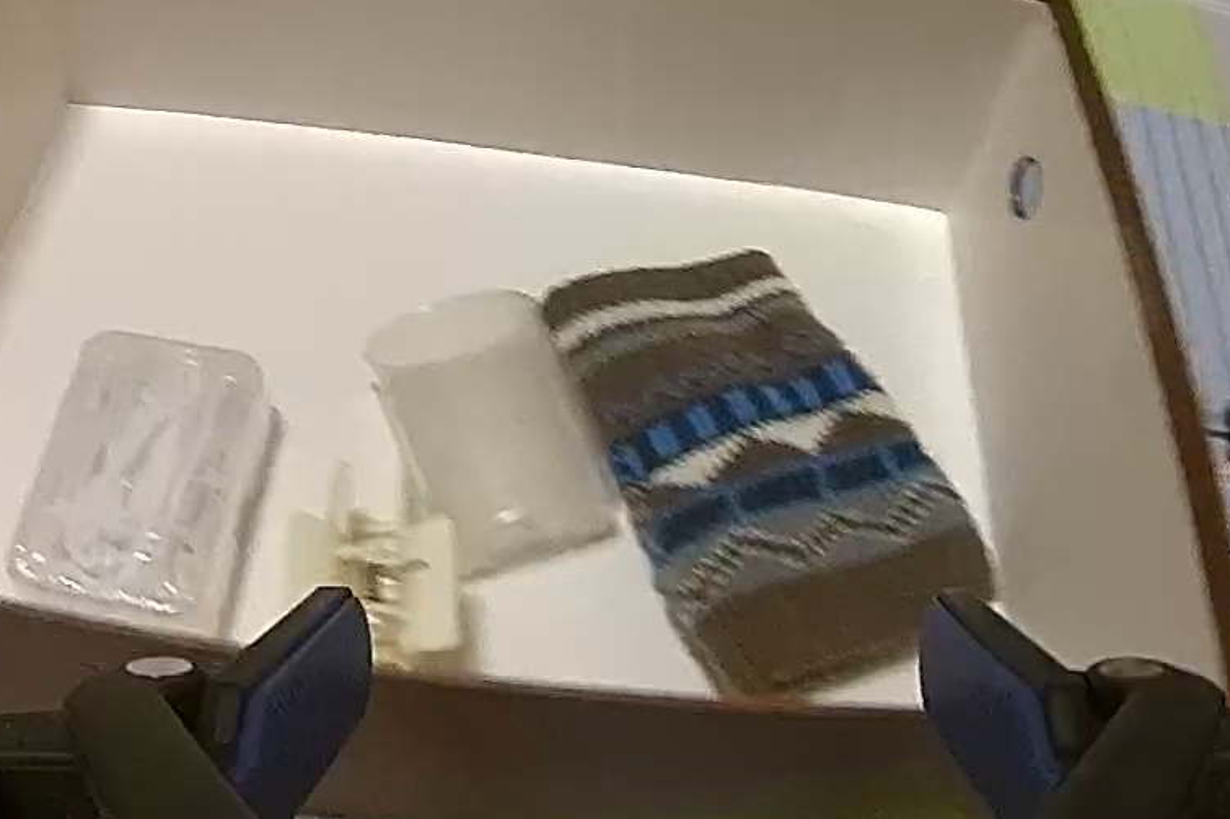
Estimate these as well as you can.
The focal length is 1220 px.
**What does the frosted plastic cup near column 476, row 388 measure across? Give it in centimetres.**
5.4 centimetres

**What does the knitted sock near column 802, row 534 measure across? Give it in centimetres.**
8.6 centimetres

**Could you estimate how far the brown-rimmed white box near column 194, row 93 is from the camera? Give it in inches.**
16.2 inches

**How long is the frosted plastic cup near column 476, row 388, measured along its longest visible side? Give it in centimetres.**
8.0 centimetres

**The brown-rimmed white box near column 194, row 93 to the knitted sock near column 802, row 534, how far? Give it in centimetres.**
26.2 centimetres

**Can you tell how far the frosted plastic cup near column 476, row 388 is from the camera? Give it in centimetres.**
35.1 centimetres

